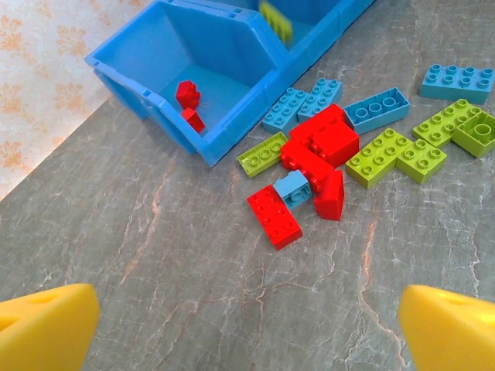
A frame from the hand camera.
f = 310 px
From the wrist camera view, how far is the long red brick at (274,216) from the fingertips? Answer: roughly 221 millimetres
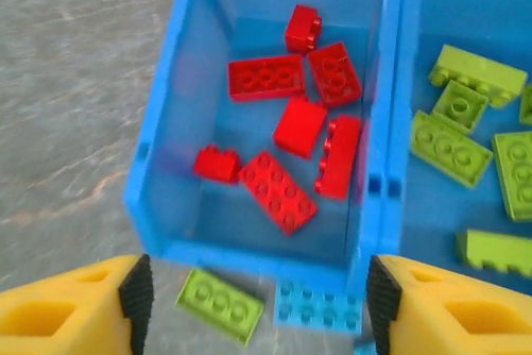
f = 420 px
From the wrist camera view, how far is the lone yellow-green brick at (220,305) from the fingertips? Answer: roughly 255 millimetres
